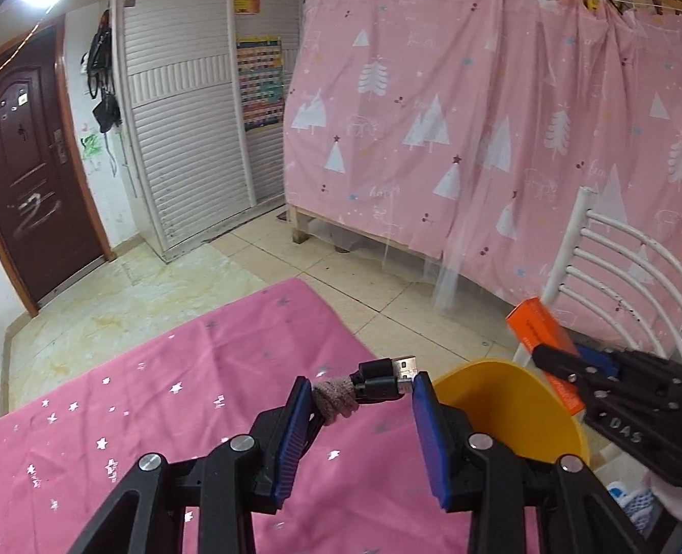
How far does the camera sit from the pink star-print tablecloth at x=181, y=392?
A. 408mm
B. 226mm
C. 735mm
D. 1323mm
Answer:
B. 226mm
Depth reading at the spot at pixel x=378, y=189?
A. 2783mm
B. 1315mm
C. 622mm
Answer:
B. 1315mm
Which is the far one, the yellow bin at x=512, y=402 or the box at x=537, y=326?
A. the box
B. the yellow bin
Answer:
B. the yellow bin
Estimate the camera's range to the spot at pixel x=439, y=183.
A. 120mm
B. 533mm
C. 253mm
D. 1122mm
Answer:
D. 1122mm
distance camera the pink tree-print curtain at x=461, y=112
A. 1888mm
B. 983mm
C. 3627mm
Answer:
B. 983mm
